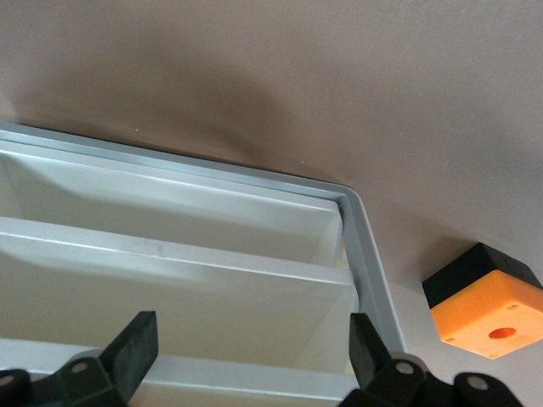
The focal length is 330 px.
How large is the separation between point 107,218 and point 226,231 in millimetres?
94

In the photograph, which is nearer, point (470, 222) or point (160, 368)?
point (160, 368)

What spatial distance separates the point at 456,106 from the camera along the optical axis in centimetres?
21.8

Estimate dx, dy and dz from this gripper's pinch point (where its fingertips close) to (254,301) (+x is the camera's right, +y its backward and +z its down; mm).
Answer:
(-3, -48, -1)

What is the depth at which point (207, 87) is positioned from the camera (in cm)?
21.7

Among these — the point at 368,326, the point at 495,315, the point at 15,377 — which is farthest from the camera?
the point at 495,315

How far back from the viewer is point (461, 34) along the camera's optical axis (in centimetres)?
19.0

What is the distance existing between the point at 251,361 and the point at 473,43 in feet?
0.882

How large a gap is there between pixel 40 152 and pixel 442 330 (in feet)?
1.185

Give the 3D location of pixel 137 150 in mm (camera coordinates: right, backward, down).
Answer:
(-100, -239, -41)

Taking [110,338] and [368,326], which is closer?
[368,326]

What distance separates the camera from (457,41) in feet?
0.630

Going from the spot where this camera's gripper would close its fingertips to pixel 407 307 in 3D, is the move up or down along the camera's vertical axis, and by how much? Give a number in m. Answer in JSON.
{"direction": "down", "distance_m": 0.053}

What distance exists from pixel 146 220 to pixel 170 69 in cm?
11.7

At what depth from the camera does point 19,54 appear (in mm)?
207

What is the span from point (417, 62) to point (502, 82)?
5.8cm

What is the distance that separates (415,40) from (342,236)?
0.440 ft

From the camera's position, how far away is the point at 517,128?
22.7 cm

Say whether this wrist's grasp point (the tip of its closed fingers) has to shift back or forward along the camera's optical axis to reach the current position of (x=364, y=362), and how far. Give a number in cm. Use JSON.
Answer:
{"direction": "back", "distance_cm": 3.9}

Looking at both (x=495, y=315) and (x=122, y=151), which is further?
(x=495, y=315)

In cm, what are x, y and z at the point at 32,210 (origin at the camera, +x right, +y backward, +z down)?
(-18.5, -25.0, 0.3)

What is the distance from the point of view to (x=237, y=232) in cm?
27.1

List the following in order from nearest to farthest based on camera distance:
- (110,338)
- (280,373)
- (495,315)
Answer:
1. (280,373)
2. (110,338)
3. (495,315)

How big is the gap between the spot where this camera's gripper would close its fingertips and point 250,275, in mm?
39

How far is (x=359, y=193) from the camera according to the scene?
271 mm

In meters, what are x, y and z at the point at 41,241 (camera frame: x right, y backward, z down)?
(-0.127, -0.179, 0.019)

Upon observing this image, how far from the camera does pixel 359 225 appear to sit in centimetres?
23.6
